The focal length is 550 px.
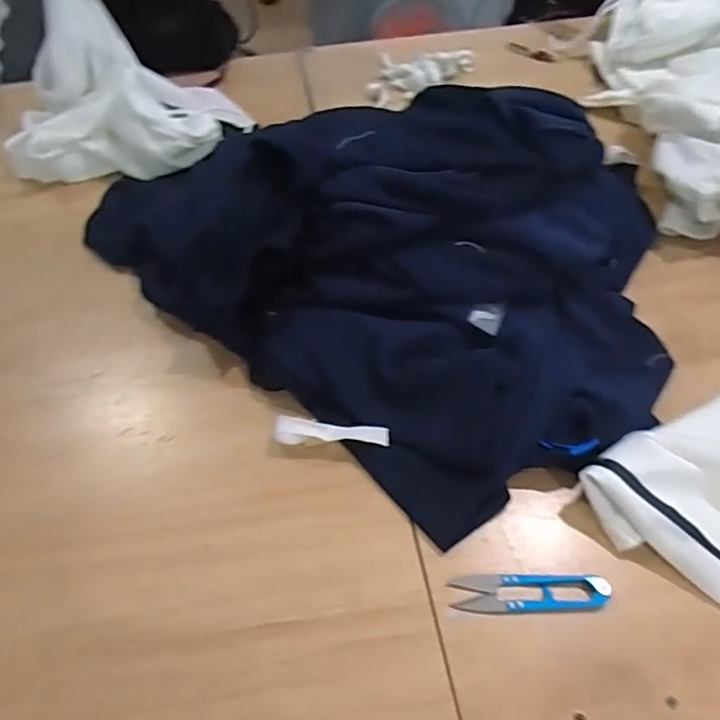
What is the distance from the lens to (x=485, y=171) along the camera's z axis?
0.51 metres

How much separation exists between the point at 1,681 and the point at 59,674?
0.05 metres

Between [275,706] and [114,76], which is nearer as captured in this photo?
[275,706]

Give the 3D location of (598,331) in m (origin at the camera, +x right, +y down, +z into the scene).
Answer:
(0.235, -0.029, 0.554)

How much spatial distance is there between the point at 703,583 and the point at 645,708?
10.3cm

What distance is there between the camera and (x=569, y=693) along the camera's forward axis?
0.40 m

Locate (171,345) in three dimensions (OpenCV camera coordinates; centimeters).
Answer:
(-21.5, -1.6, 61.9)

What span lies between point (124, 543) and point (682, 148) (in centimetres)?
75.5

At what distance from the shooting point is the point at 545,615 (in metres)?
0.42

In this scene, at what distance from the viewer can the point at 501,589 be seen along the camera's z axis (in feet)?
1.44

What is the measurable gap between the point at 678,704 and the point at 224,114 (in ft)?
2.78

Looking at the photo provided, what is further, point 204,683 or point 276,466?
point 276,466

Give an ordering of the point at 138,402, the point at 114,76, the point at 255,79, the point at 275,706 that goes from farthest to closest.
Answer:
the point at 255,79 > the point at 114,76 > the point at 138,402 > the point at 275,706

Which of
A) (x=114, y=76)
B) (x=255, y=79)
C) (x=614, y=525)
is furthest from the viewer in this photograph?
(x=255, y=79)

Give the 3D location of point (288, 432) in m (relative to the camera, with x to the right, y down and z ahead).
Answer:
(-0.068, 0.069, 0.517)

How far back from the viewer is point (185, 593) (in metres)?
0.44

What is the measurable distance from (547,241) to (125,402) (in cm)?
44.9

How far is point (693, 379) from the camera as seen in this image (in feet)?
1.81

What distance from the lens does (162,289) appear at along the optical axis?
59.5 centimetres

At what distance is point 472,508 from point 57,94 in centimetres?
78.3

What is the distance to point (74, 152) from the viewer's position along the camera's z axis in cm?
76.0

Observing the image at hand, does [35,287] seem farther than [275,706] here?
Yes

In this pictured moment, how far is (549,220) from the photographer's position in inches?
20.07
